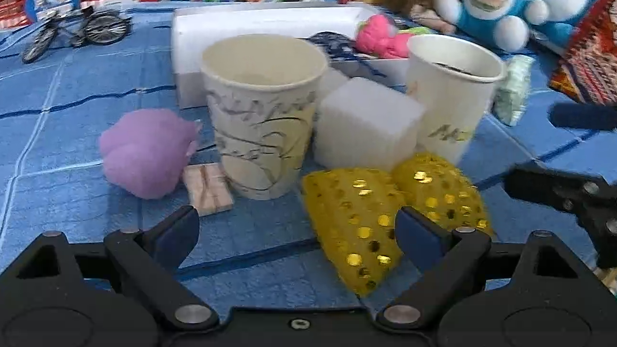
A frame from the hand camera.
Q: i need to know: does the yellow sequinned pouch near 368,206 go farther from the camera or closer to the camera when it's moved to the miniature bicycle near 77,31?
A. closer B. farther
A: B
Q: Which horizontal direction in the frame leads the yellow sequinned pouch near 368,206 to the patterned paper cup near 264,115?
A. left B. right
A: A
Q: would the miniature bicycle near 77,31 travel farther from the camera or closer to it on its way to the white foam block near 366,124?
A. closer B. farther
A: A
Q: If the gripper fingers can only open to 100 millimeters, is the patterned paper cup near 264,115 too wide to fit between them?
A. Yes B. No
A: B
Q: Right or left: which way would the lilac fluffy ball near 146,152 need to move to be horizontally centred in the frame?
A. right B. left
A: A
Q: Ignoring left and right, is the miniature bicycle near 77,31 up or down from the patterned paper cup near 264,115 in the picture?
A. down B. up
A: B
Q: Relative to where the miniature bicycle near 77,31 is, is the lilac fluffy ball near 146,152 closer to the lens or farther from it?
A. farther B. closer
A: B
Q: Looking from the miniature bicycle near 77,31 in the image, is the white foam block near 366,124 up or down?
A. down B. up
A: A
